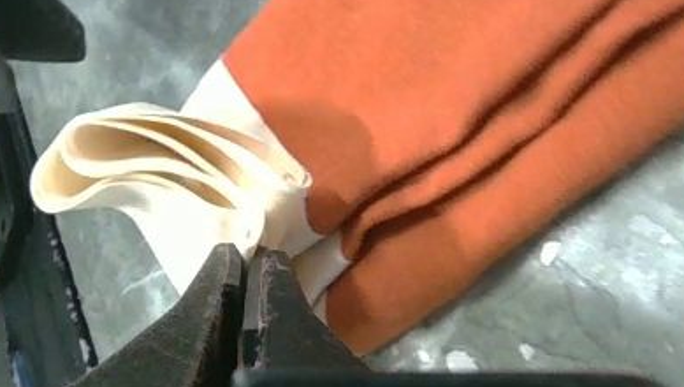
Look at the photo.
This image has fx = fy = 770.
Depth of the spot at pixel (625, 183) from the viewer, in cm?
I'd estimate 12.4 cm.

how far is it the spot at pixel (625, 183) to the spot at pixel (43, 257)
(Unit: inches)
About 11.2 in.

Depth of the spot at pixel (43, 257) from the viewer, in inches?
Depth: 13.4 in.

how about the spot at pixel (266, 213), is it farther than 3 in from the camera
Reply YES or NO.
YES

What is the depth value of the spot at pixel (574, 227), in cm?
The spot at pixel (574, 227) sits about 13.1 cm away.

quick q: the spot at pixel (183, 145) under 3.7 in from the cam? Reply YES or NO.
NO

